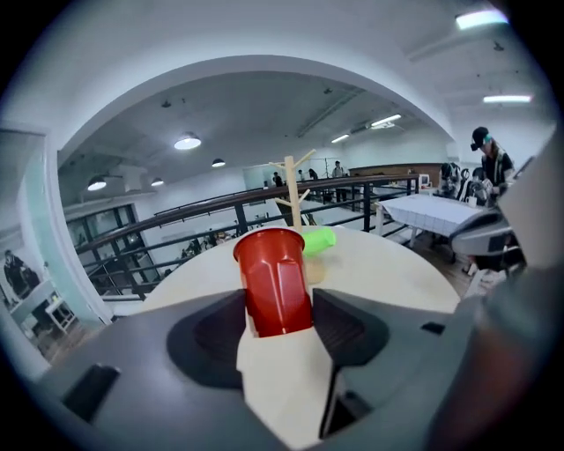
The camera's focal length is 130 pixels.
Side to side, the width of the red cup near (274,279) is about 5 centimetres.
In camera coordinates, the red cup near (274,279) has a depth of 9 centimetres.
